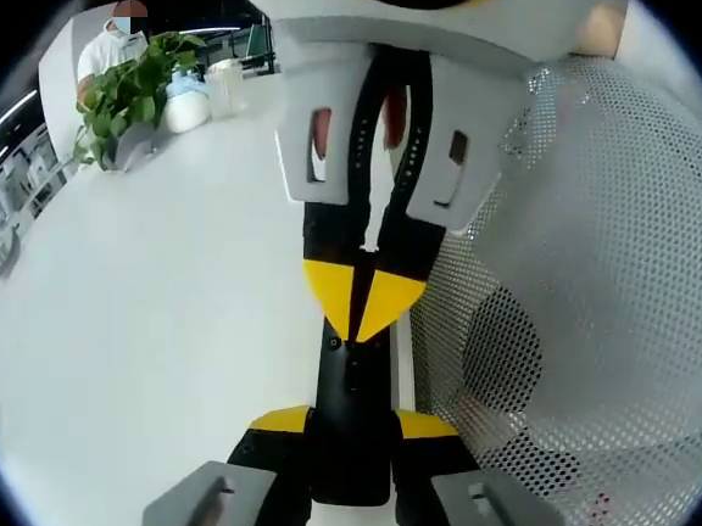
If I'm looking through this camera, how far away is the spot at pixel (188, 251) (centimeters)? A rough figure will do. 19 cm.
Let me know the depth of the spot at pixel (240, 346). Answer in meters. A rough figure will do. 0.14 m.
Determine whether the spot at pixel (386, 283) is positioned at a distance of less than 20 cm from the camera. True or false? True.
